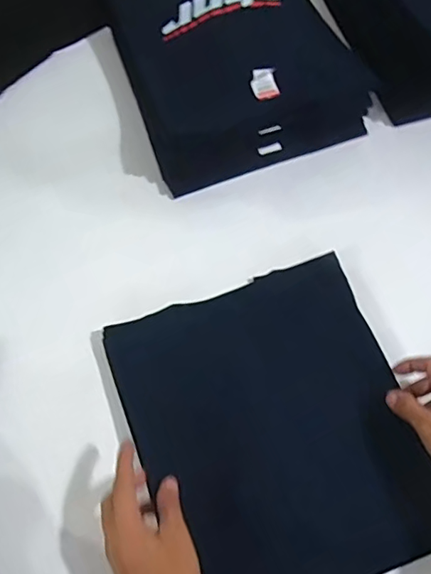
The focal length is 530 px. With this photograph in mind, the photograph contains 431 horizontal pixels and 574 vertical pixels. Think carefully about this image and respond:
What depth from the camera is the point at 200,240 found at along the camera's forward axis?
0.720 metres

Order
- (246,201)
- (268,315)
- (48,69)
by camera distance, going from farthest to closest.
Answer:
(48,69)
(246,201)
(268,315)

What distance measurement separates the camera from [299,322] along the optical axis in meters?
0.653

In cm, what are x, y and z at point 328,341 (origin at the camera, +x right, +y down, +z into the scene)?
(13.6, 6.5, 64.1)

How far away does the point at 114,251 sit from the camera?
2.340ft

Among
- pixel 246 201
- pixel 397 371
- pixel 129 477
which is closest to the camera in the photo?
pixel 129 477

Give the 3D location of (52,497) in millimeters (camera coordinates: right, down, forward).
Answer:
(-176, 228, 595)

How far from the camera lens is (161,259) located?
0.713 m

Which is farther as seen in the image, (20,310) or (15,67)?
(15,67)

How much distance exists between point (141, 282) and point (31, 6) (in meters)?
0.524

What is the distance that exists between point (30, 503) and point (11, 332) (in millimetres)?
201

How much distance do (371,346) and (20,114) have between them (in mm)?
604

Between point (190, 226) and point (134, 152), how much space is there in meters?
0.141

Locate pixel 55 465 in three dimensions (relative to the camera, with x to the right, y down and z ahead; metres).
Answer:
(-0.179, 0.200, 0.610)

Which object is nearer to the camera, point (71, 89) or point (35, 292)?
point (35, 292)

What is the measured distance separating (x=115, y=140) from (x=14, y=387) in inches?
14.40

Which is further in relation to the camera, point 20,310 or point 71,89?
point 71,89

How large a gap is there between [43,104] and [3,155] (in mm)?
106

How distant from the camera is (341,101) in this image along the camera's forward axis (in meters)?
0.742

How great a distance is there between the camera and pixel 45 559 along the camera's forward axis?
56.3cm

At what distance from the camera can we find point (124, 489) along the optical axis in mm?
496

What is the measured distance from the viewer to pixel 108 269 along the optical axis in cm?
70.7

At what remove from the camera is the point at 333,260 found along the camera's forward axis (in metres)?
0.657
